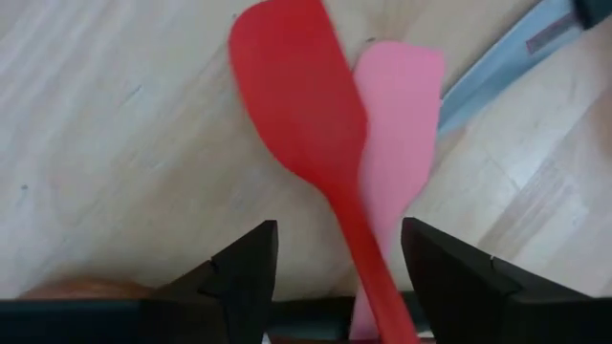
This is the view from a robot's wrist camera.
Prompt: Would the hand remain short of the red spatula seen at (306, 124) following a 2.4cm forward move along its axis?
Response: nope

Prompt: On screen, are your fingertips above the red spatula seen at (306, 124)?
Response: Nope.

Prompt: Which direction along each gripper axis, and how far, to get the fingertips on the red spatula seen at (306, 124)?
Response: The fingertips will meet the red spatula seen at (306, 124) after a gripper-frame move of 1.1cm left, 3.5cm up and 1.0cm forward.

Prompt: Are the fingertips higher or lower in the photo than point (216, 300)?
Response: The fingertips are higher in the photo.

